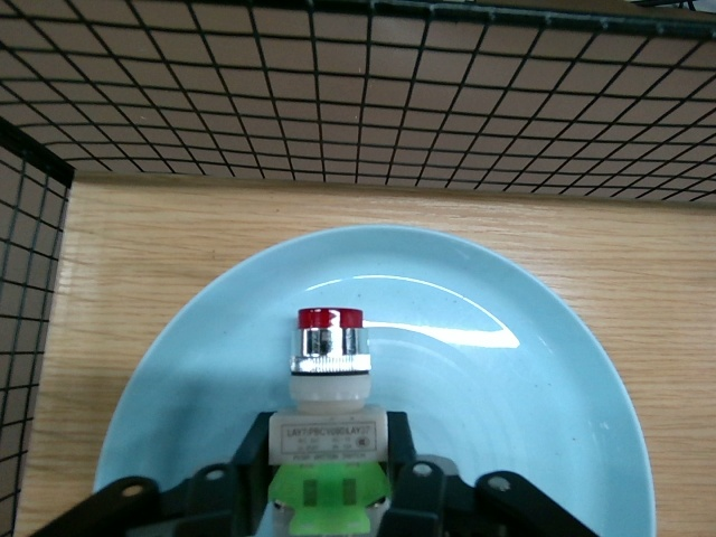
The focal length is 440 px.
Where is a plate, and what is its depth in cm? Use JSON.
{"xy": [503, 383], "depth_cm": 16.9}
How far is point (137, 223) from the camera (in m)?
0.176
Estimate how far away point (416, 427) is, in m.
0.165
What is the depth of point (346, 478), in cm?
13.4
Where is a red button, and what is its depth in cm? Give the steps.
Position in the image: (311, 318)
Opposite edges: (299, 318), (361, 318)
Span in pixels = 361 - 299 = 62 px
Actual span: about 2.1 cm
Depth = focal length * actual span / span in pixels = 440 * 2.1 / 62 = 14.9 cm
